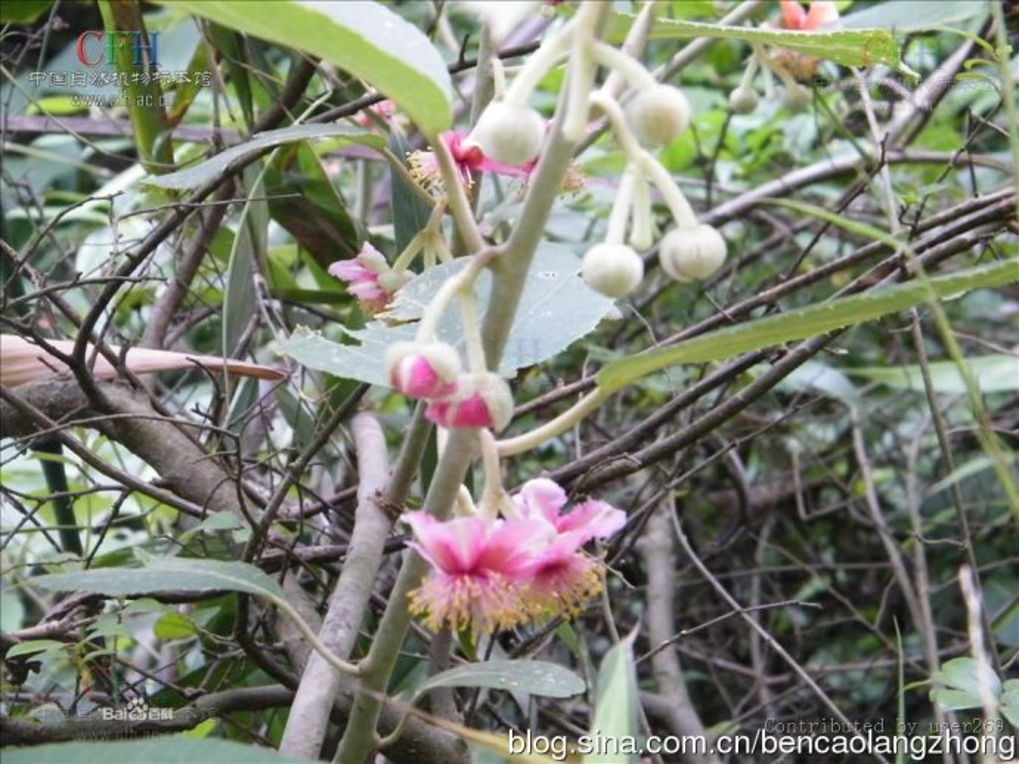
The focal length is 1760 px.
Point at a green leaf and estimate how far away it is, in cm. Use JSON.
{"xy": [527, 336], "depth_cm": 58.5}
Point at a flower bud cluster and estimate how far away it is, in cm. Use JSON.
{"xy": [637, 185], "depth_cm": 47.4}
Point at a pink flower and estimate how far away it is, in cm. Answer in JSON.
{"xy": [473, 571], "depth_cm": 48.7}
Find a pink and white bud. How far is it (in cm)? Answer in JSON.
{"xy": [474, 404], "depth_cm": 46.7}
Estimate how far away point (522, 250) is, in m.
0.47
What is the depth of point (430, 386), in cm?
46.4
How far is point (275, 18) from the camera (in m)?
0.45
